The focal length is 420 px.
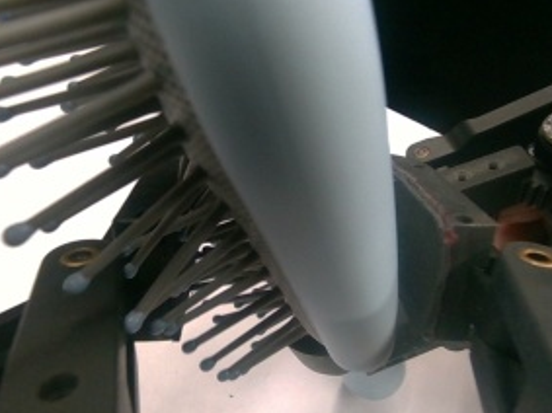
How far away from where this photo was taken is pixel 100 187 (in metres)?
0.064

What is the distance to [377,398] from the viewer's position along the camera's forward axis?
0.702 feet

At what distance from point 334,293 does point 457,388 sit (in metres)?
0.202

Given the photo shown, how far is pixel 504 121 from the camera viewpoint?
139 millimetres

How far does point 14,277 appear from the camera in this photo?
8.14 inches

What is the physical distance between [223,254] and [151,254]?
0.014 metres

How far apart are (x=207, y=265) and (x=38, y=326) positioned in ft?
0.096

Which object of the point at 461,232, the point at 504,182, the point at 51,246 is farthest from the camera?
the point at 51,246

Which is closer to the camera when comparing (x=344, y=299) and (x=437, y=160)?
(x=344, y=299)

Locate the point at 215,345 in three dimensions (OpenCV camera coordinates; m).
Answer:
(-0.031, 0.070, 0.211)

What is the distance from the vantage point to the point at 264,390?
20.2 centimetres

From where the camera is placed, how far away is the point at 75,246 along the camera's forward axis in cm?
8.1

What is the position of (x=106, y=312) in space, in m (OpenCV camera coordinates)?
(-0.026, 0.017, 0.065)

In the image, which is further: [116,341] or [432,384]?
[432,384]

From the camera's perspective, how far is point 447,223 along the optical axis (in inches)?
3.29

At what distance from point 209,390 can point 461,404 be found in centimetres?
13.4

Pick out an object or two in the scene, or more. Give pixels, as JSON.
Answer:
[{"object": "grey bristles", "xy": [47, 106]}, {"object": "hairbrush", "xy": [291, 156]}]

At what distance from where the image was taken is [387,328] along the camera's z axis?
84 mm
